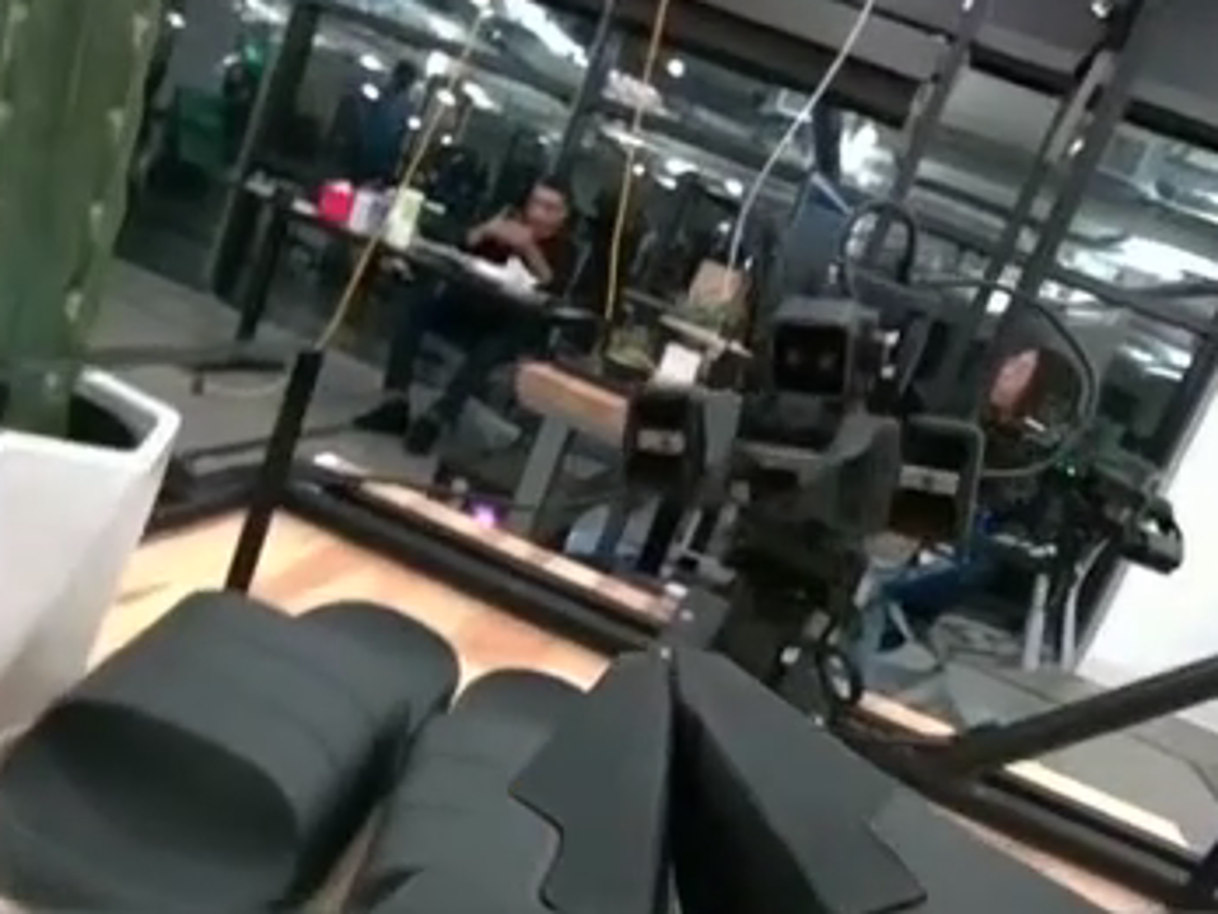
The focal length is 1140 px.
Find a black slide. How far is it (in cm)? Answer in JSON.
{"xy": [180, 796], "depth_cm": 32.6}
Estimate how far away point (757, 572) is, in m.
0.771
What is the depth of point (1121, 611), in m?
5.164
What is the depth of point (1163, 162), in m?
5.052
